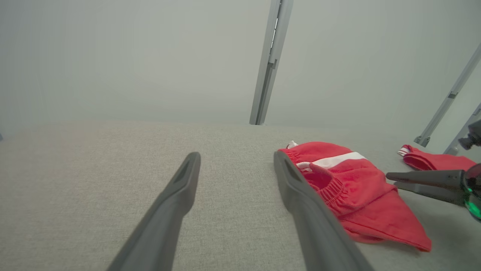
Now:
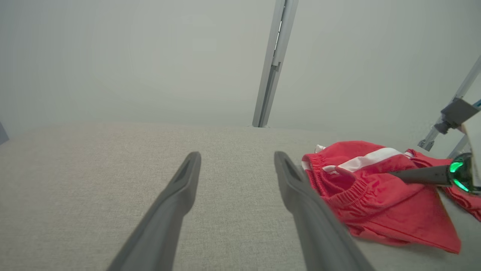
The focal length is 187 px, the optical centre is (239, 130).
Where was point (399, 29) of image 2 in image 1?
[395, 26]
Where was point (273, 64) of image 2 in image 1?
[269, 61]
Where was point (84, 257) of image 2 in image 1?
[79, 255]
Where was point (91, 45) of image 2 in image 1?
[85, 43]
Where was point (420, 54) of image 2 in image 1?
[415, 51]
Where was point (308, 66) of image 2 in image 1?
[305, 64]
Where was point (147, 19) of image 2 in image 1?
[142, 17]
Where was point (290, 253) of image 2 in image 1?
[287, 249]
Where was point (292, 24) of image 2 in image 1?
[289, 21]
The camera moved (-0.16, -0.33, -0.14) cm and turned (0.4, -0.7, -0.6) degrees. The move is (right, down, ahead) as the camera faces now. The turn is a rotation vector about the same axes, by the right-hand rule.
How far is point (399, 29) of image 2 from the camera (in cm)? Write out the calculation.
Match in image 1: (395, 26)
Lens distortion: too large to triangulate
Depth: about 62.9 cm
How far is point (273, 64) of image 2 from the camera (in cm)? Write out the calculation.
Match in image 1: (269, 61)
Lens distortion: small
Without the rotation = (269, 61) rotated by (-0.4, 0.7, 0.6) degrees = (272, 63)
Parallax in x = 272 - 273 = -1 px, too small to triangulate
Depth: about 63.1 cm
